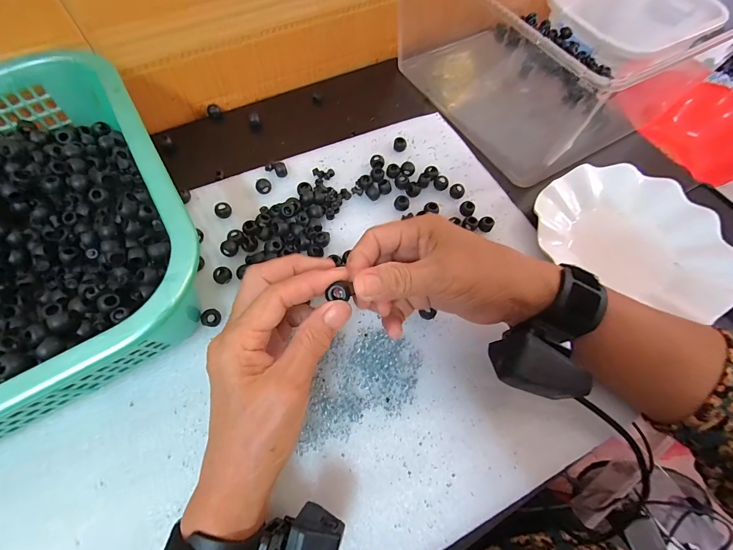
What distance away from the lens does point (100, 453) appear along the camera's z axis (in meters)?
0.252

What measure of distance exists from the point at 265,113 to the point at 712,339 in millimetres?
498

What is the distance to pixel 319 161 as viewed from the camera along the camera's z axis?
38.7 centimetres

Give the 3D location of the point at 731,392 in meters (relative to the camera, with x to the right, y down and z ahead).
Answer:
(0.243, 0.078, 0.229)

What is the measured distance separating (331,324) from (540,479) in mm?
200

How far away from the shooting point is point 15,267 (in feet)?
0.956

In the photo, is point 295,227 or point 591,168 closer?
point 295,227

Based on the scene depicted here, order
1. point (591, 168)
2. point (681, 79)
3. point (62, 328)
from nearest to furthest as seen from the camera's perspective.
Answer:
point (62, 328)
point (591, 168)
point (681, 79)

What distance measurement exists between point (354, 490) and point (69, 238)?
312mm

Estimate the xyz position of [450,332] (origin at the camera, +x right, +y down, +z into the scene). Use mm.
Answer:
(74, 50, 303)

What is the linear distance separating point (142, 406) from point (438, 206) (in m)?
0.316

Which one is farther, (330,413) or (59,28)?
(59,28)

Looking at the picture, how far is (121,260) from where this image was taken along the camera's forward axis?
271 millimetres

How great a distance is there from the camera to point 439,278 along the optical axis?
21.5 centimetres

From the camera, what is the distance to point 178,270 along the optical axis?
0.207 metres

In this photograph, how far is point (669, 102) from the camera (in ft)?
1.875

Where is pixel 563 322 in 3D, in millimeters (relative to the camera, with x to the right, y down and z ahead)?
(133, 32, 233)

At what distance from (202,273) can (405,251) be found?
192 mm

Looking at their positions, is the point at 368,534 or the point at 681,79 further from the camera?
the point at 681,79

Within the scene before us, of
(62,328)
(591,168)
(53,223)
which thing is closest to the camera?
(62,328)

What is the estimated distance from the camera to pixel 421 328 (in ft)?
0.996

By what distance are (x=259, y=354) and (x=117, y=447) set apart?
0.159 m

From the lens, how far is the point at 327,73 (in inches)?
18.41
